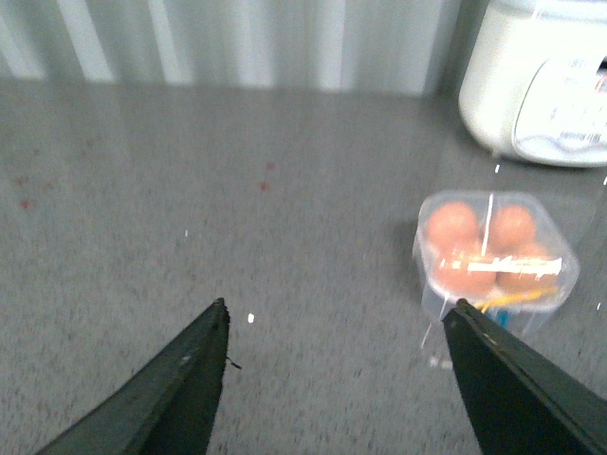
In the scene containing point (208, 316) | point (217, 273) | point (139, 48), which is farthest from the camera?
point (139, 48)

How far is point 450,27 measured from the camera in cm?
62.1

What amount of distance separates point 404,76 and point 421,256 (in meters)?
0.50

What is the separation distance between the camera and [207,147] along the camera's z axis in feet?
1.68

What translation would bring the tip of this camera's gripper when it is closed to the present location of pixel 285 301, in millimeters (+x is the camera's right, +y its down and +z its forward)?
(-22, 34, 202)

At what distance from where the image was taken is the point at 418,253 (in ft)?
0.96

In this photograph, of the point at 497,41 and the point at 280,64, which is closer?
the point at 497,41

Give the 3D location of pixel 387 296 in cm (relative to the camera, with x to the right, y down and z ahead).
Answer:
(6.9, 5.1, 30.9)

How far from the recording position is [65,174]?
45.3cm

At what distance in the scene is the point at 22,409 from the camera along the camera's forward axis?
0.23 m

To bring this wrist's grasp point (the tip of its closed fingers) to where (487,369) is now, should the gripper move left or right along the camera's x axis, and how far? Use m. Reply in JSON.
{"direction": "right", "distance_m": 0.031}

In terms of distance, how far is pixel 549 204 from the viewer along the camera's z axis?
16.45 inches

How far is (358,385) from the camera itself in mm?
249

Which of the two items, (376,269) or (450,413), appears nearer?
(450,413)

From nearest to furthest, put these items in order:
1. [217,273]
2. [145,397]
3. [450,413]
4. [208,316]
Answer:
[145,397]
[208,316]
[450,413]
[217,273]

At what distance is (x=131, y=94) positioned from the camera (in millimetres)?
673

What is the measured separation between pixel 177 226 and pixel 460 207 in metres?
0.26

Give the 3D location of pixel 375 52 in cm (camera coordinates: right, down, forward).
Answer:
(12.5, -31.3, 65.3)

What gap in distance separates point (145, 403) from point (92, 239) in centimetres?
34.6

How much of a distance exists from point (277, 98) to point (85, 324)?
0.51 m

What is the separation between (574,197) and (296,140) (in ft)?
1.14

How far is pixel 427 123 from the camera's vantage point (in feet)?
1.93

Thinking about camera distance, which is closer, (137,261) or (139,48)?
(137,261)

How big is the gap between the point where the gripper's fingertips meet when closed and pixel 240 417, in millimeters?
167

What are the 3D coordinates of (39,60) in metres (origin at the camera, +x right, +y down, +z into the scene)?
(-0.487, -0.320, 0.693)

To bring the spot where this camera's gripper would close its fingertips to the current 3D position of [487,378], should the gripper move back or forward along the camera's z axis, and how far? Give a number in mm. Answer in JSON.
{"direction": "back", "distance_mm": 20}

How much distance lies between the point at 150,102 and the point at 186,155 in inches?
8.68
